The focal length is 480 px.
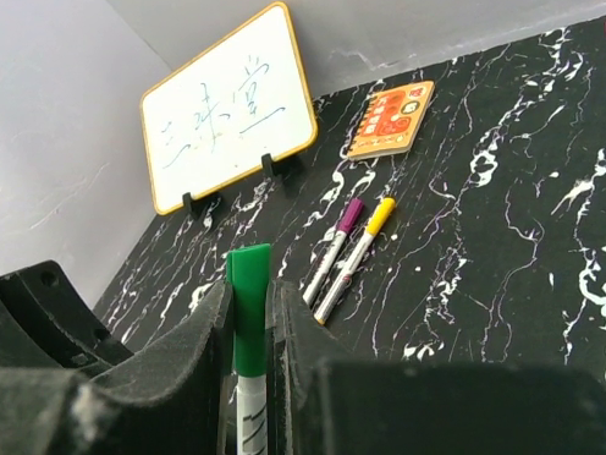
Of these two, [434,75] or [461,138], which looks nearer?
[461,138]

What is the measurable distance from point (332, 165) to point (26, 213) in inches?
18.48

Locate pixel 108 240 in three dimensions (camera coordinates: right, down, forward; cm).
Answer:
(-32.5, 2.1, 78.4)

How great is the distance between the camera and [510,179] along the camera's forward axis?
0.402 metres

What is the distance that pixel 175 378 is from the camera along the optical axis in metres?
0.071

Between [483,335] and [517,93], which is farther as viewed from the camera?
[517,93]

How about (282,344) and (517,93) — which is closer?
(282,344)

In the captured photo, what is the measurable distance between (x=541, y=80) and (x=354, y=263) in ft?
0.792

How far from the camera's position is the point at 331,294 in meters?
0.428

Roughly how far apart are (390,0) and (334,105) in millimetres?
152

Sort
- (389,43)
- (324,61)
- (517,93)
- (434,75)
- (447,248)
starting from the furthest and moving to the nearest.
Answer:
(324,61)
(389,43)
(434,75)
(517,93)
(447,248)

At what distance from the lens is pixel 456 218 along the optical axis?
0.409 meters

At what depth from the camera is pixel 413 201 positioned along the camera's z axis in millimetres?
454

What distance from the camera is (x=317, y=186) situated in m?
0.567

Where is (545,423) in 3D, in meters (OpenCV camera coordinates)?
(0.016, 0.013, 0.033)

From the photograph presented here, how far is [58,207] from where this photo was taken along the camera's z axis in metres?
0.729

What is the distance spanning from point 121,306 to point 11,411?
0.699 meters

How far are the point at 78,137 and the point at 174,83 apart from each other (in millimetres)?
178

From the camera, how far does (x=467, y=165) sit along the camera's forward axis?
44.0 cm

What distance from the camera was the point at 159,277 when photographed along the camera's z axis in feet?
2.176

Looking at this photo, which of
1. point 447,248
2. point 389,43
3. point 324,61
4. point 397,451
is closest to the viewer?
point 397,451

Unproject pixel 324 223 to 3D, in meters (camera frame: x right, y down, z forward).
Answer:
(0.022, -0.004, 0.514)

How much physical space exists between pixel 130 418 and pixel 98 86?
84.5 centimetres
